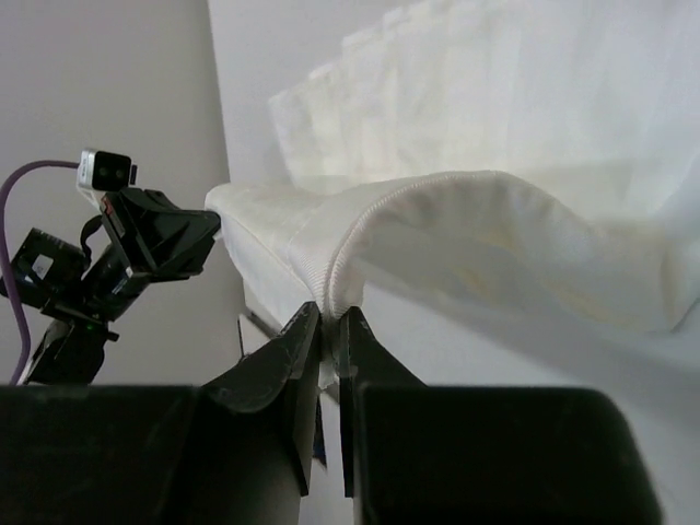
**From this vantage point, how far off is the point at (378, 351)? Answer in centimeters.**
10.0 centimeters

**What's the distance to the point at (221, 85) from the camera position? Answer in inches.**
29.3 inches

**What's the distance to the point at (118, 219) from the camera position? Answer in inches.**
16.1 inches

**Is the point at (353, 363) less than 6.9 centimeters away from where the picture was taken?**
No

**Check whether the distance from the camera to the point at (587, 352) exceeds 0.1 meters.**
Yes

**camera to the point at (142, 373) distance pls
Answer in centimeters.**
83.2 centimeters

